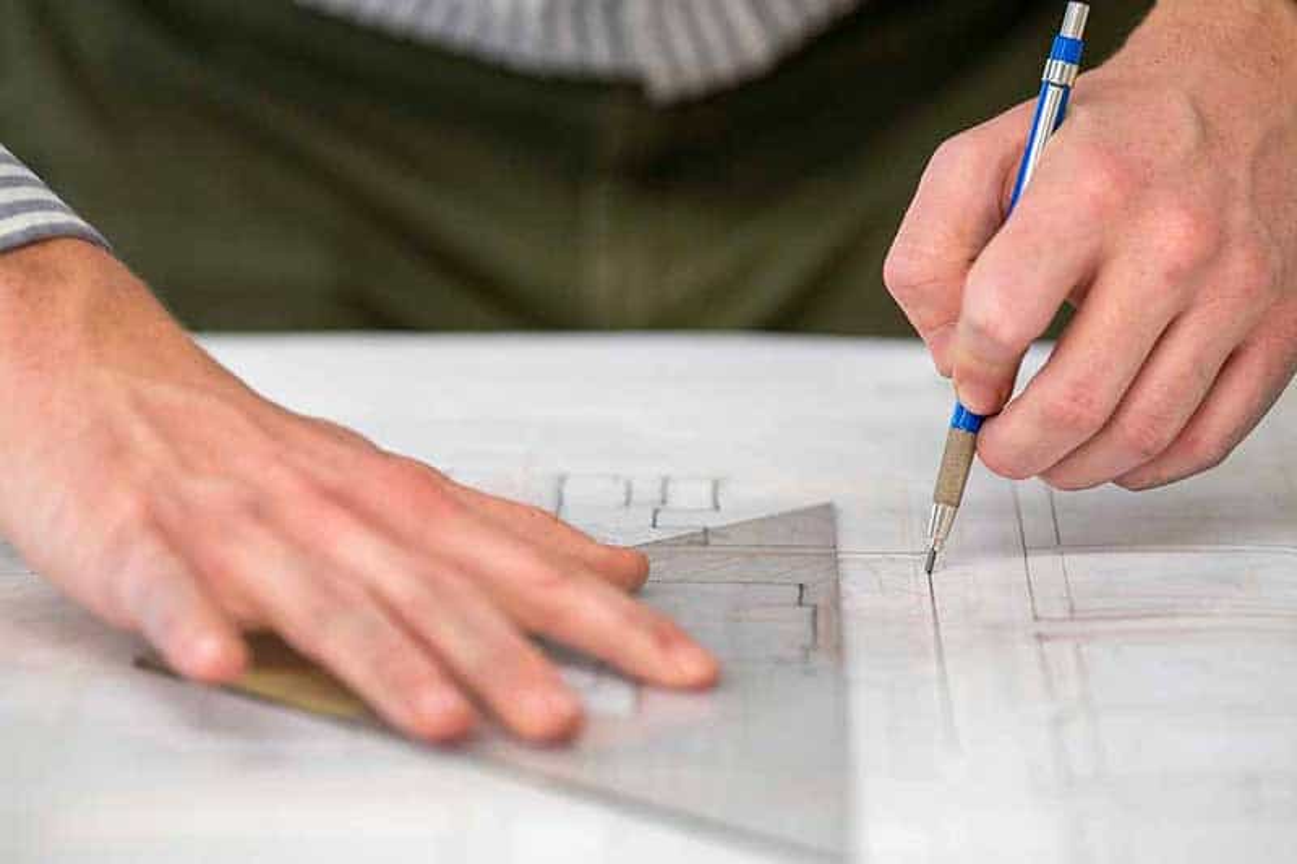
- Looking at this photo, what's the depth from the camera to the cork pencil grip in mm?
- roughly 784 millimeters
